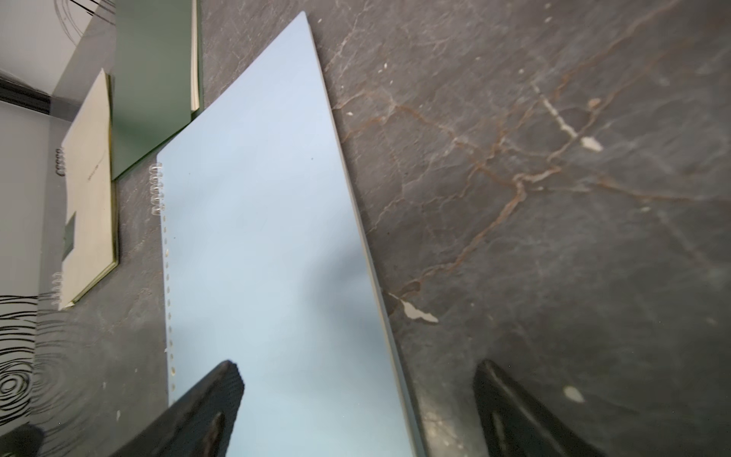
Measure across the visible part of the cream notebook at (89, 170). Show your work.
Real size ≈ 27.6 cm
Edge pixels: (84, 293), (93, 82)
Size in pixels = √((93 − 84)² + (293 − 82)²) = 211 px
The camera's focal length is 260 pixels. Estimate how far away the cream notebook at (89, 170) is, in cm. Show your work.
Depth = focal length × real size / size in pixels = 260 × 27.6 / 211 = 34.0 cm
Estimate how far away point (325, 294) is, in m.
0.132
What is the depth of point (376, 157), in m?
0.129
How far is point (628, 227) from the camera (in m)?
0.080
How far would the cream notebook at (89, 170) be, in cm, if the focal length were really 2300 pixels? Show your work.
Depth = focal length × real size / size in pixels = 2300 × 27.6 / 211 = 300.9 cm
